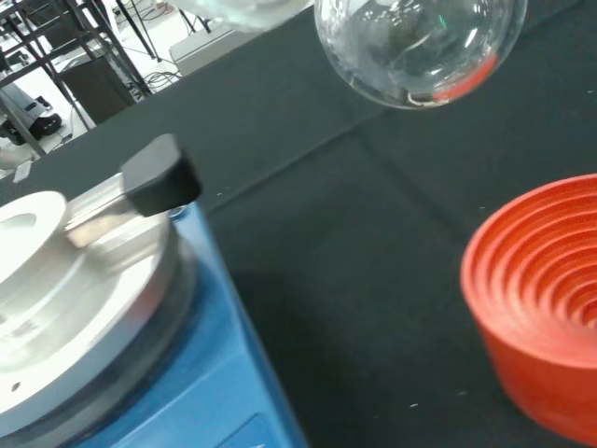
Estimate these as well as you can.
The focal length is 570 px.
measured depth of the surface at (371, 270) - 32cm
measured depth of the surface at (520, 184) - 33cm
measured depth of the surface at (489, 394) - 24cm
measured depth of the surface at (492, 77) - 42cm
